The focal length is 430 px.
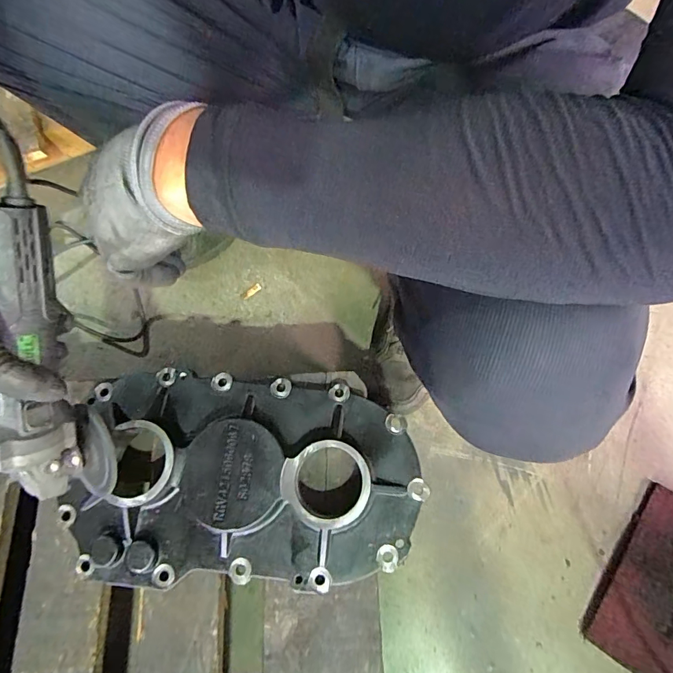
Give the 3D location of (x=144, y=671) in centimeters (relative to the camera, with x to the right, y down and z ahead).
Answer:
(-19.5, 34.1, 47.1)

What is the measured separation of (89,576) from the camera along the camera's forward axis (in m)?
0.490

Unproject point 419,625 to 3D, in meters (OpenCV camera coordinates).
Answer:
(0.109, 0.374, 0.583)

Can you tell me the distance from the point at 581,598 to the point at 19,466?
26.11 inches

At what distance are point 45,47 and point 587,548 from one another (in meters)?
0.830

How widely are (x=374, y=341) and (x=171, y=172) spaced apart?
0.486 metres

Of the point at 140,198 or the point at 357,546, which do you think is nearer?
the point at 140,198

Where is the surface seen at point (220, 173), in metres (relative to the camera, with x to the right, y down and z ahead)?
(-0.056, -0.080, 0.209)

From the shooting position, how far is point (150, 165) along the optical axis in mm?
223

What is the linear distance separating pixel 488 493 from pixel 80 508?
0.513 m

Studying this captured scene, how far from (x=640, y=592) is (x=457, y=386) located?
1.828 ft

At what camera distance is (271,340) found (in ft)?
2.275

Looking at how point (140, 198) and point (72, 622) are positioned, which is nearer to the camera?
point (140, 198)

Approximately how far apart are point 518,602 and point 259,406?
1.409ft

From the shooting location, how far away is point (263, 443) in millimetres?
484

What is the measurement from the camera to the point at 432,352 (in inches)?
9.55

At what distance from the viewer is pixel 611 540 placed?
0.596 meters

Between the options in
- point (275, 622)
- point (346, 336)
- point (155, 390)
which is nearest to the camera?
point (275, 622)

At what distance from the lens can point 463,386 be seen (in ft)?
0.753

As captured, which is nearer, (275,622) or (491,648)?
(275,622)

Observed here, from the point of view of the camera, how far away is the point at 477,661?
1.865 ft

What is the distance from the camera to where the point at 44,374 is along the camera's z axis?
0.364 metres

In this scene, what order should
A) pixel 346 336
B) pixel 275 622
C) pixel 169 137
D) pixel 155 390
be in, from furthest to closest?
pixel 346 336
pixel 155 390
pixel 275 622
pixel 169 137
